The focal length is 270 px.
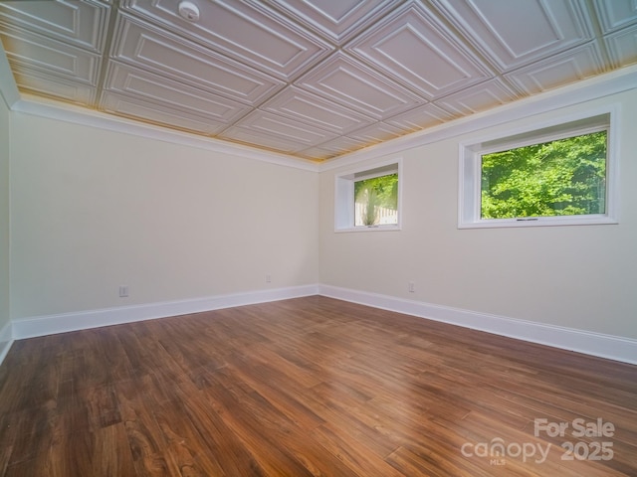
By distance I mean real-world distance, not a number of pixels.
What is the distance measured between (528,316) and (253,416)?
2749 mm

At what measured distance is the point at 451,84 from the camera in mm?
2498

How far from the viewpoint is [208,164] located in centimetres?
388

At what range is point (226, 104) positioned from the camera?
9.43 feet

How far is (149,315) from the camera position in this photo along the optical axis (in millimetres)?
3395

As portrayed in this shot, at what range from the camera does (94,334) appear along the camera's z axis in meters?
2.85

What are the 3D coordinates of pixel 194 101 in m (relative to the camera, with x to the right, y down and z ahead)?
(-1.28, -1.41, 2.81)

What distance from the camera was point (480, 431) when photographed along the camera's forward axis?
1411 mm

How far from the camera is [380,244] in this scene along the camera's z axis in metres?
4.09

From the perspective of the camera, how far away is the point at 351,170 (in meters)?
4.59

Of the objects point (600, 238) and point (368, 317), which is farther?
point (368, 317)

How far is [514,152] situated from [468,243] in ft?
3.70

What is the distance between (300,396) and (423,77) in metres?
2.70

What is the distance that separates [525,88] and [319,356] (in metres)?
3.14

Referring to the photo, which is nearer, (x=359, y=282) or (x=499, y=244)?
(x=499, y=244)

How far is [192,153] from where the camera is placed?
3744mm

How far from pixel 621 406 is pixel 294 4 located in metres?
3.11

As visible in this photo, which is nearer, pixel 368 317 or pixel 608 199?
pixel 608 199

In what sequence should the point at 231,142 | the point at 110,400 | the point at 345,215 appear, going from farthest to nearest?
the point at 345,215, the point at 231,142, the point at 110,400

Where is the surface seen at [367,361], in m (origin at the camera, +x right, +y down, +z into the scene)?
(0.41, 1.01, 2.24)

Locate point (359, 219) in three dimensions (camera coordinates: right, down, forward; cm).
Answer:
(73, -34, 483)

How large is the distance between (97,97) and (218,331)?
8.93 ft

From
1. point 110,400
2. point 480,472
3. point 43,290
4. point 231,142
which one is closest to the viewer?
point 480,472
